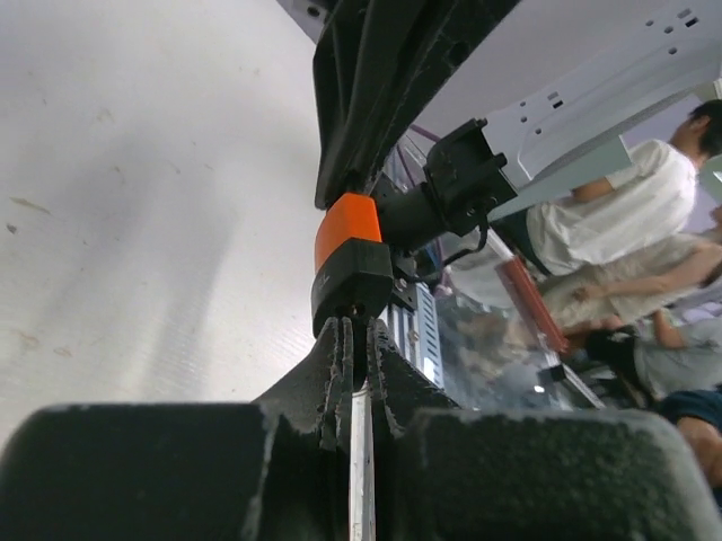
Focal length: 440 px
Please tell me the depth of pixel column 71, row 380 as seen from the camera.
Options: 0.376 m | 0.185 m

0.185 m

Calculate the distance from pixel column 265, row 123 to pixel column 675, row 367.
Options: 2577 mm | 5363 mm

2577 mm

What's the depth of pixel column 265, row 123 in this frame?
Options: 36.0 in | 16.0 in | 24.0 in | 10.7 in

16.0 in

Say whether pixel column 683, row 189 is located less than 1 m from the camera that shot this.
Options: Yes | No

No

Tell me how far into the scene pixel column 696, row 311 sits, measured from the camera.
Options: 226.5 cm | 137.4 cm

226.5 cm

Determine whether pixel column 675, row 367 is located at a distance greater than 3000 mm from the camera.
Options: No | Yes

No

